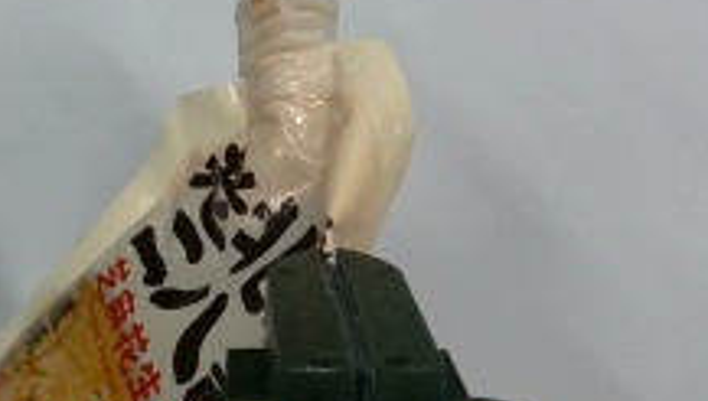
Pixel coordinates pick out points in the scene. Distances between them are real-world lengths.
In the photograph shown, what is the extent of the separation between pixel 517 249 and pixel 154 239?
12.2cm

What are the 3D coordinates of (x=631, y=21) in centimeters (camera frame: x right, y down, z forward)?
(9.9, -6.4, 27.8)

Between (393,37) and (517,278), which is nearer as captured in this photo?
(517,278)

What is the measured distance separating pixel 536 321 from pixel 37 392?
0.138 metres

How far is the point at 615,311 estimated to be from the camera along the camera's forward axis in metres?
0.212

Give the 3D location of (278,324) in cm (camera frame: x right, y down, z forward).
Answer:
(-0.9, 1.5, 8.6)

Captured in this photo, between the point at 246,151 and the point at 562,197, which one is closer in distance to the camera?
the point at 246,151

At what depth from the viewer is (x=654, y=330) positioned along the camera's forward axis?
0.209m

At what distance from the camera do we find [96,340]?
0.128 m

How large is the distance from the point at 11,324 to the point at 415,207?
4.93 inches

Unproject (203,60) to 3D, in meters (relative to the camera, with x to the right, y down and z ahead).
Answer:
(-0.055, -0.050, 0.256)

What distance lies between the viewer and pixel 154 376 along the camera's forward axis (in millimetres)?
109

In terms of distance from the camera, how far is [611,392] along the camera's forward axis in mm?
198

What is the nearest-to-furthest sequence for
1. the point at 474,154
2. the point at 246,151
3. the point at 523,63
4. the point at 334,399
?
the point at 334,399
the point at 246,151
the point at 474,154
the point at 523,63

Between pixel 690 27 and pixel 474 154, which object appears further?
pixel 690 27

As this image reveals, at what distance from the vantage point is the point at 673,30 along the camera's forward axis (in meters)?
0.277

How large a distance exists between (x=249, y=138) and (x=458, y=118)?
13.3 centimetres

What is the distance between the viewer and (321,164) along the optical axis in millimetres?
123

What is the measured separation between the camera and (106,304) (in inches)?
5.25

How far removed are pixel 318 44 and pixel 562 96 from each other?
0.145 meters

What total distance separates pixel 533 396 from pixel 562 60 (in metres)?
0.126

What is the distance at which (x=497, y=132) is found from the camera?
0.246m

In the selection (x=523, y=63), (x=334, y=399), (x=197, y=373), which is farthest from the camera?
(x=523, y=63)
